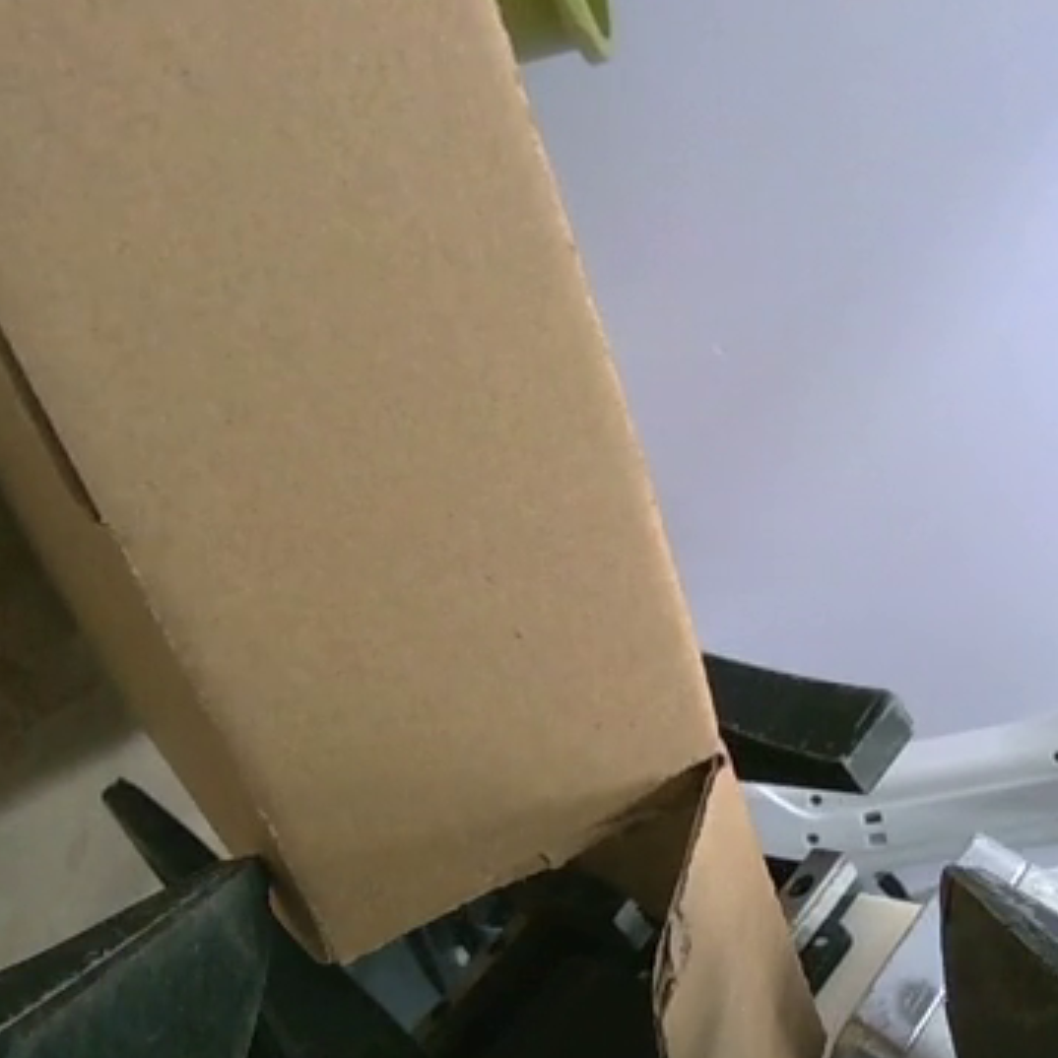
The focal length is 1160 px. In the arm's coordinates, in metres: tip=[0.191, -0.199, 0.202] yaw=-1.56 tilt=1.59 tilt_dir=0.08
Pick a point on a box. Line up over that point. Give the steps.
Box: at (220, 240)
Going straight down, the gripper lands: left of the image
Offset right in the image: about -0.079 m (as if seen from straight overhead; perspective puts the point's pixel right of the landing spot)
Offset up in the image: about 0.035 m
Image right, in the arm's axes = (cos(yaw), sin(yaw)) = (cos(-1.56), sin(-1.56)) = (0.011, -1.000)
Image up, in the arm's axes = (-sin(yaw), cos(yaw)) = (1.000, 0.011)
Move = offset right * image right + offset up * image up = -0.079 * (0.011, -1.000) + 0.035 * (1.000, 0.011) = (0.034, 0.079) m
Goal = tip + move = (0.191, -0.199) + (0.034, 0.079) = (0.225, -0.120) m
Distance to move = sqrt(0.034^2 + 0.079^2) = 0.086 m
Already lined up (within 0.02 m)? 0.086 >= 0.02, so no
